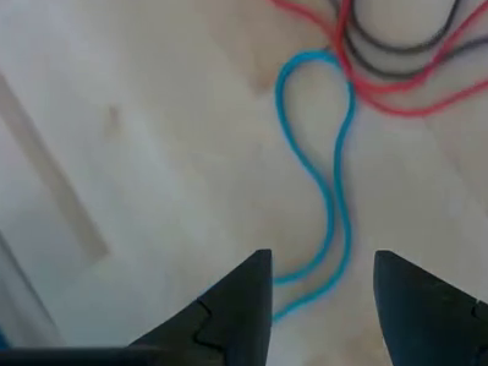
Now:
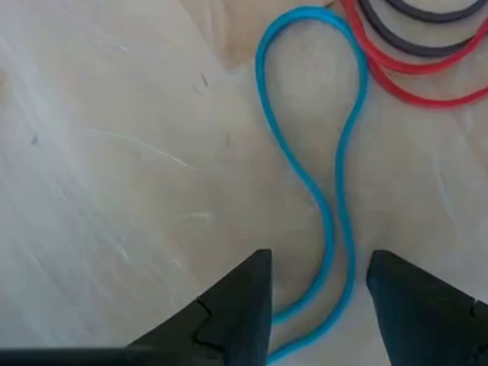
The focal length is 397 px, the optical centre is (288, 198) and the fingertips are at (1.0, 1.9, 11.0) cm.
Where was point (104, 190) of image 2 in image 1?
[181, 185]
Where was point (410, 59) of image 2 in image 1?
[387, 82]
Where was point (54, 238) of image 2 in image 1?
[149, 218]
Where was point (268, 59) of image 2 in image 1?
[284, 89]
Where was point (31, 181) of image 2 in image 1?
[136, 180]
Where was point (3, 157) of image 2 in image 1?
[119, 165]
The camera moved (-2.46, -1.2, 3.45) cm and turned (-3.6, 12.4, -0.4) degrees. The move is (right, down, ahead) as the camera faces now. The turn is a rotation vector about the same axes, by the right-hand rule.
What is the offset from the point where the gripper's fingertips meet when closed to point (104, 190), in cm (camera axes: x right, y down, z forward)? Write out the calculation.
Same point in image 1: (181, 185)
Lens distortion: small
Without the rotation = (181, 185) rotated by (3.6, -12.4, 0.4) degrees = (81, 156)
Parallax in y = 156 - 190 = -34 px
Pixels from centre = 156 - 198 = -42 px
Depth = (focal length · move down - pixels from centre · move ahead) / parallax = (397 · (-1.2) - (-42) · 3.45) / (-34) = (-476.4 - (-144.9)) / (-34) = -331.5 / (-34) = 9.8 cm
Right of the camera = (x - centre x) · depth / focal length = (104 - 288) · 9.8 / 397 = -4.5 cm
Down from the camera = (y - centre y) · depth / focal length = (190 - 198) · 9.8 / 397 = -0.2 cm
Offset = (right, down, depth) - fingertips = (-4.5, -0.2, 9.8) - (1.0, 1.9, 11.0) = (-5.5, -2.1, -1.2) cm
Is that point where the fingertips would close? no
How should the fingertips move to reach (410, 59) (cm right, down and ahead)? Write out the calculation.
Same point in image 1: (387, 82)
Lens distortion: small
Without the rotation = (387, 82) rotated by (3.6, -12.4, 0.4) degrees = (301, 59)
Parallax in x = 301 - 410 = -109 px
Pixels from centre = 301 - 288 = 13 px
Depth = (focal length · move right - pixels from centre · move ahead) / parallax = (397 · (-2.46) - 13 · 3.45) / (-109) = (-976.62 - 44.85) / (-109) = -1021.47 / (-109) = 9.4 cm
Right of the camera = (x - centre x) · depth / focal length = (410 - 288) · 9.4 / 397 = 2.9 cm
Down from the camera = (y - centre y) · depth / focal length = (59 - 198) · 9.4 / 397 = -3.3 cm
Offset = (right, down, depth) - fingertips = (2.9, -3.3, 9.4) - (1.0, 1.9, 11.0) = (1.9, -5.2, -1.6) cm
Is that point where the fingertips would close? no
